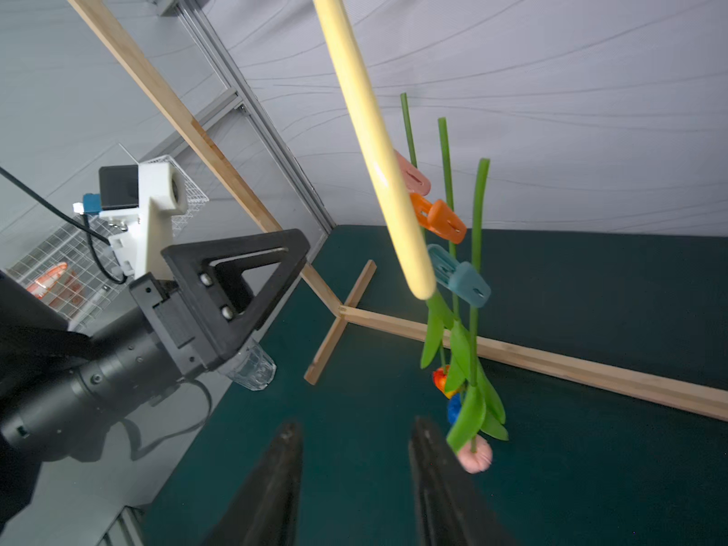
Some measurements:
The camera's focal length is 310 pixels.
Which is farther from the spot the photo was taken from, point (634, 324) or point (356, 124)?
Point (634, 324).
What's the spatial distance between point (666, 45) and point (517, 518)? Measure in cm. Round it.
~52 cm.
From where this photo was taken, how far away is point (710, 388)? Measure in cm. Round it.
~33 cm.
